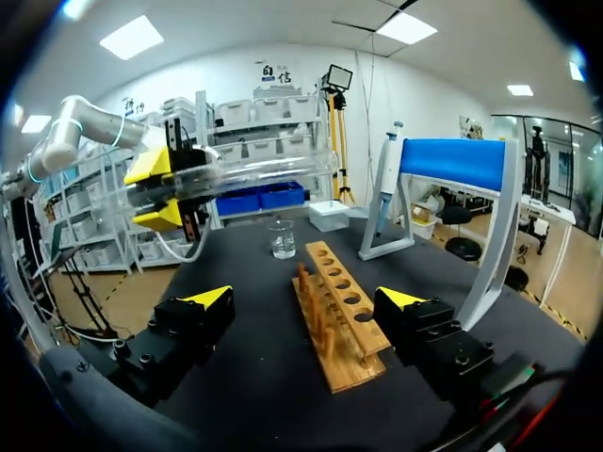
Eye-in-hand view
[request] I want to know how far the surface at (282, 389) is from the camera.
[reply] It's roughly 6.8 in from the lens.
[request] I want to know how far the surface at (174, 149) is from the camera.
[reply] It's roughly 6.2 in from the lens.
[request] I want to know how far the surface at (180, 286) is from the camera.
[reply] It's roughly 15.0 in from the lens.
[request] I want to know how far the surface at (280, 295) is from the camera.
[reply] It's roughly 14.0 in from the lens.
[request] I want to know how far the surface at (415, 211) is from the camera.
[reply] It's roughly 79.8 in from the lens.
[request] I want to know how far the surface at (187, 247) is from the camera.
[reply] It's roughly 66.4 in from the lens.
